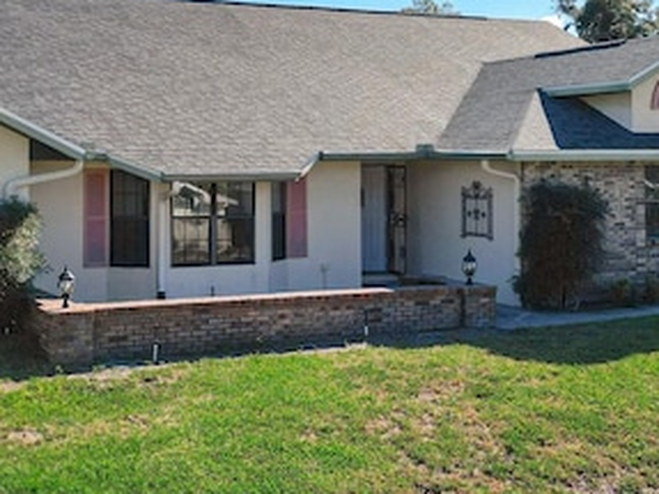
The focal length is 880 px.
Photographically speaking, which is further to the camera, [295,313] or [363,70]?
[363,70]

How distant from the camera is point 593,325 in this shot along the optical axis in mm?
13426

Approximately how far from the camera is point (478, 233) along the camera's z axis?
52.6 ft

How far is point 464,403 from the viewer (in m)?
9.45

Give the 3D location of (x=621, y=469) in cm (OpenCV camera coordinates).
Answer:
(271, 208, 835)

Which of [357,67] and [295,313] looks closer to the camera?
[295,313]

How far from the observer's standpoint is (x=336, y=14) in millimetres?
22425

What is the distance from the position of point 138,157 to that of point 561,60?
9257mm

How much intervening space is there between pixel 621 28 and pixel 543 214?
25.1 meters

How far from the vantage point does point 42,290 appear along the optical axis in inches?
524

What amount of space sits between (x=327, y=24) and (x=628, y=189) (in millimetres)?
9155

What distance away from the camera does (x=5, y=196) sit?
499 inches

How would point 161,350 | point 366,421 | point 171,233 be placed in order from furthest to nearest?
point 171,233 → point 161,350 → point 366,421

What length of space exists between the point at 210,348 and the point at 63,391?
2310 mm

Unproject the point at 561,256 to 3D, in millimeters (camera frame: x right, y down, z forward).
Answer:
(3745, 154, 14509)

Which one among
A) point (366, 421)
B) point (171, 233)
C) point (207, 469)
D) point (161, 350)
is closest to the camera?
point (207, 469)

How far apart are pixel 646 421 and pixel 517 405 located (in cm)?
130

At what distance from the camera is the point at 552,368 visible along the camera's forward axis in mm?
10774

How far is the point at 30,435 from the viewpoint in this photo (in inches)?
325

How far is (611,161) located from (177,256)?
7622 millimetres

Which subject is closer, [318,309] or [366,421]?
[366,421]

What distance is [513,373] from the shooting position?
34.4 feet

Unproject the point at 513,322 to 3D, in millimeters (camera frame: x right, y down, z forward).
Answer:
(2798, 1164, 13653)
